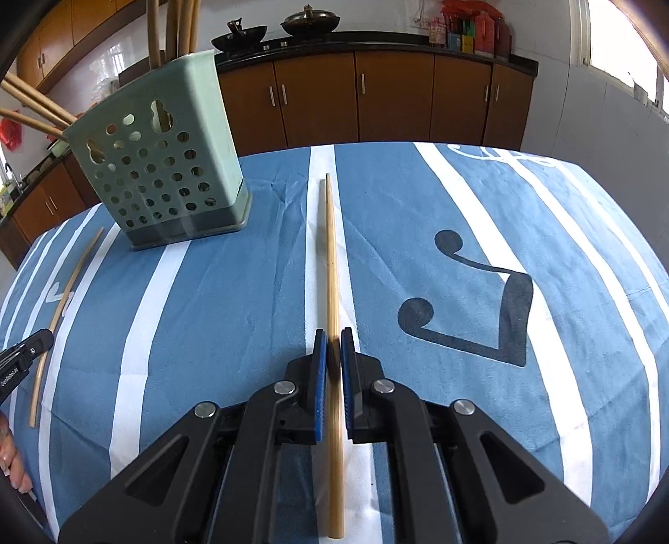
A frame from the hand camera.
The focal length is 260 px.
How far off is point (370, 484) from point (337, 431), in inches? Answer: About 1.2 inches, straight-line.
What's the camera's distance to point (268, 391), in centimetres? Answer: Somewhere near 7.6 centimetres.
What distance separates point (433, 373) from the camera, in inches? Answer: Maybe 4.5 inches.
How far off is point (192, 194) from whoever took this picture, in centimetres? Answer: I'd estimate 16.6 centimetres.
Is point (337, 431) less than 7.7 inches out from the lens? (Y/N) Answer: Y.
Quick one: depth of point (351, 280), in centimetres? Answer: The camera is 15.7 centimetres from point (351, 280).
